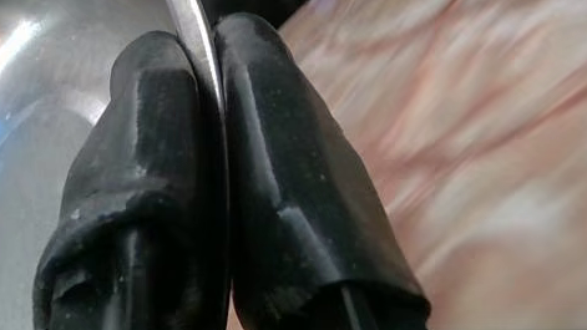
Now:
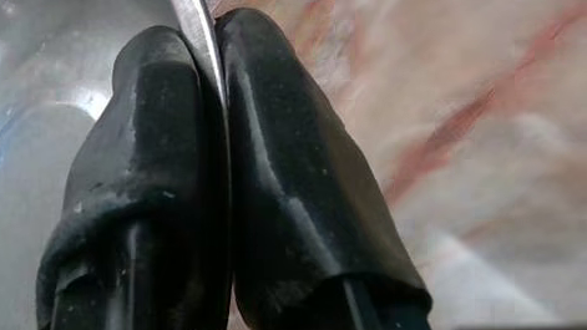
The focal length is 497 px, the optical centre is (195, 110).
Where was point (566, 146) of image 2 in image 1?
out of view
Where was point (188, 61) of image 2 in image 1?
on the gripper
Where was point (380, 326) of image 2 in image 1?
on the gripper
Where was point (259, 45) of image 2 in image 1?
on the gripper
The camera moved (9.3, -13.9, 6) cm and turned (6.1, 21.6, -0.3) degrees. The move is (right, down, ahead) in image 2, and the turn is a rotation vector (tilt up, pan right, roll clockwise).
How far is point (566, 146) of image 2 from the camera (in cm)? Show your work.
Same point in image 1: out of view, so can't triangulate
Depth by eye ~ 18.6 cm
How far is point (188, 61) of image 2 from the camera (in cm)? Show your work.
Same point in image 1: it moves with the camera, so can't triangulate
Depth by eye ~ 7.8 cm
